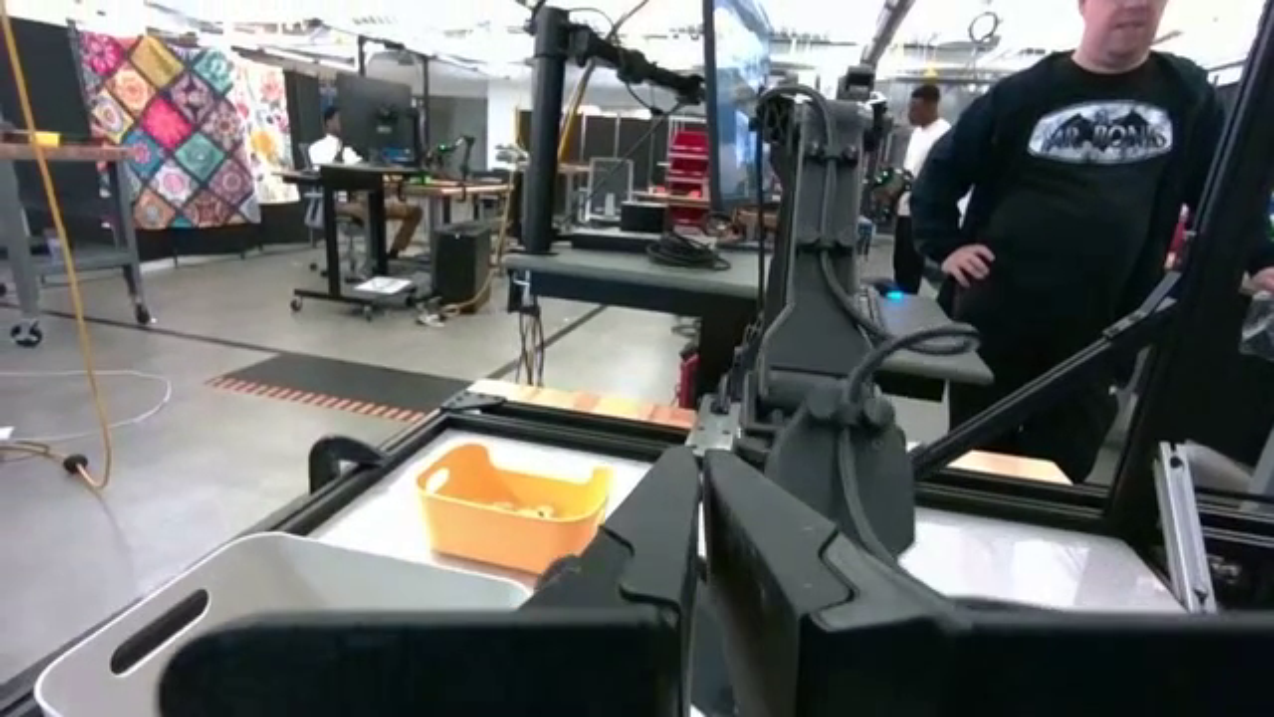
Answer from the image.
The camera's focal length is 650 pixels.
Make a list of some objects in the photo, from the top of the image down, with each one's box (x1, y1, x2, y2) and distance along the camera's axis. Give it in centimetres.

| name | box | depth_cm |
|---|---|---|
| black computer monitor | [703, 0, 772, 211] | 103.7 |
| colorful patchwork quilt | [80, 32, 261, 229] | 488.5 |
| colorful patchwork quilt | [231, 56, 299, 205] | 533.9 |
| black computer monitor | [336, 74, 420, 163] | 396.8 |
| black computer tower | [430, 221, 494, 305] | 433.2 |
| black floor mat | [209, 355, 470, 420] | 308.8 |
| orange plastic basket | [416, 444, 613, 574] | 48.9 |
| white plastic bin | [34, 534, 530, 717] | 32.0 |

